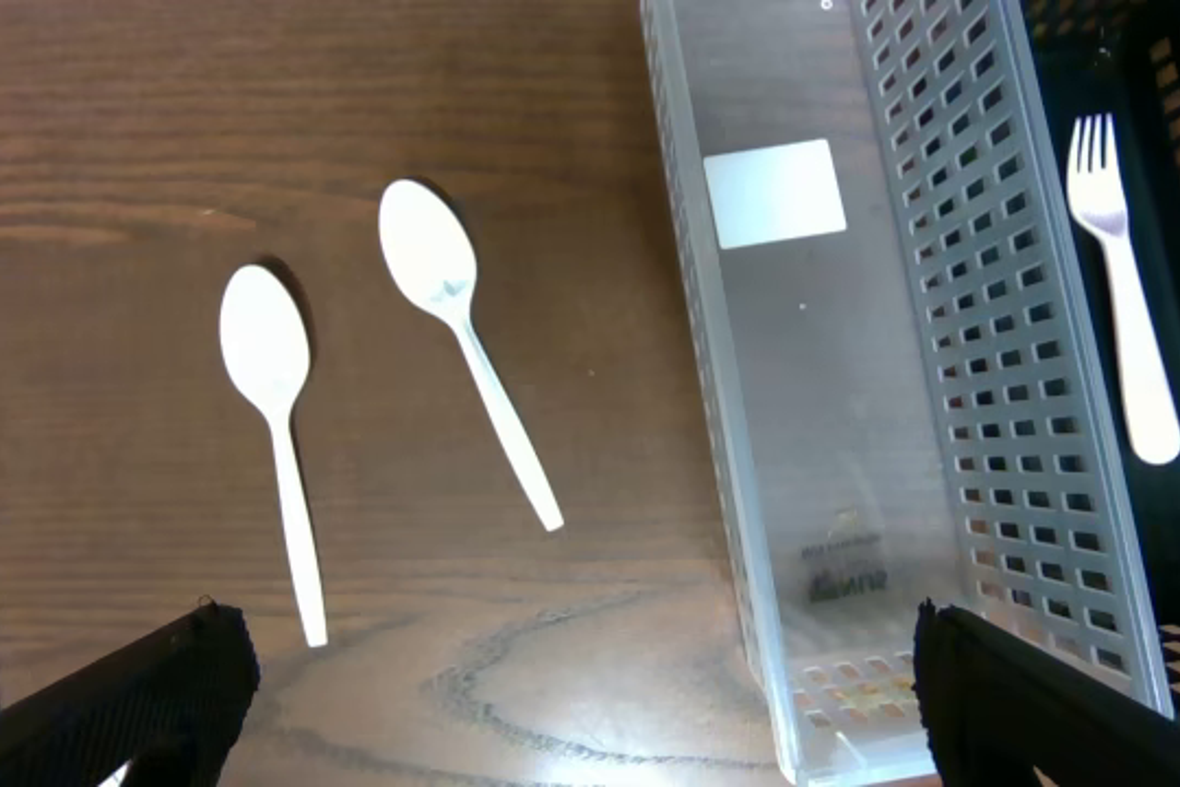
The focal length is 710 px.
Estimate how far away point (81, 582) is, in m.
0.31
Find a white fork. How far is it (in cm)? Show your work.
Location: (1091, 165)
Opposite edges: (1081, 118), (1157, 464)
Apparent size = √((1157 − 1081)² + (464 − 118)²) = 354 px
Actual size ≈ 16.2 cm
Depth = focal length × actual size ÷ apparent size = 710 × 16.2 ÷ 354 = 32.5 cm
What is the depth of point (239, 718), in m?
0.09
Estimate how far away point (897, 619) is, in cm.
31.6
